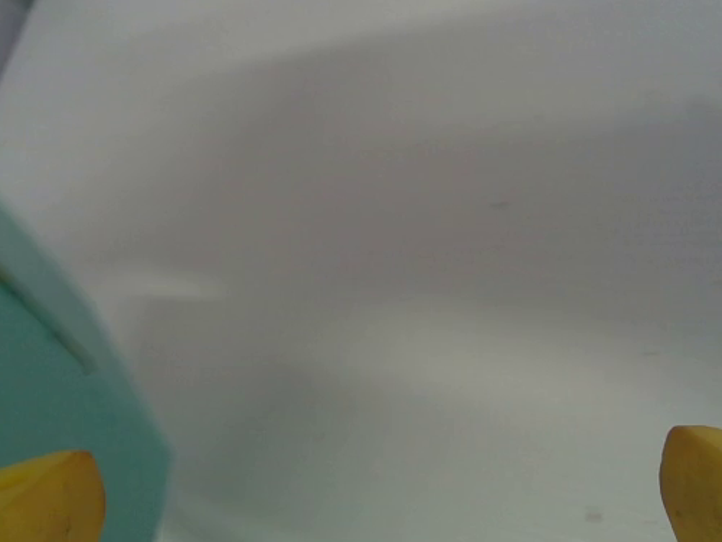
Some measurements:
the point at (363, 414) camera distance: 25 centimetres
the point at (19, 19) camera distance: 68 centimetres
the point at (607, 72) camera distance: 24 centimetres
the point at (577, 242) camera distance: 22 centimetres
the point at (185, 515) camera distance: 29 centimetres
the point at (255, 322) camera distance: 31 centimetres
